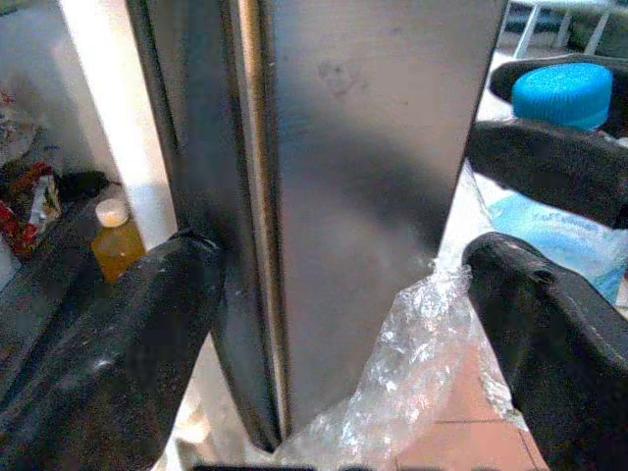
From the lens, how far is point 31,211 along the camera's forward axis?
1.513 ft

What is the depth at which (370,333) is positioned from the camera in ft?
0.379

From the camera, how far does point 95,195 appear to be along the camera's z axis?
542 millimetres

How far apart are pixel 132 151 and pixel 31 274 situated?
0.431 m

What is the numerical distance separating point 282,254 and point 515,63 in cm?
13.5

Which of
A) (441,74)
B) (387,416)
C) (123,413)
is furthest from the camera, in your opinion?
(387,416)

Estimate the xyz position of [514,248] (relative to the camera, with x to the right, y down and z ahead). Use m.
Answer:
(0.042, 0.002, 0.087)

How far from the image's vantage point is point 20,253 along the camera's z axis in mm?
432

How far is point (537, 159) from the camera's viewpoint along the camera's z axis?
0.425 feet

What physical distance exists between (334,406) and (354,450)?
1.3 centimetres

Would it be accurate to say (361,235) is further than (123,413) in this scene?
Yes

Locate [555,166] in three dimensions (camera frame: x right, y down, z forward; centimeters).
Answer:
(7.5, -2.2, 12.6)

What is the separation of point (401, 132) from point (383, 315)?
0.054 metres

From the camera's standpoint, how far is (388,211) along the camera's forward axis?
9.4 cm

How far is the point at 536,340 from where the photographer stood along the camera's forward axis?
0.234ft

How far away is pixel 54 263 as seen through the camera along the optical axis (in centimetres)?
45.6

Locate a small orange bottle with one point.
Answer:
(116,240)

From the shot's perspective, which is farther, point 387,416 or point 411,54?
point 387,416
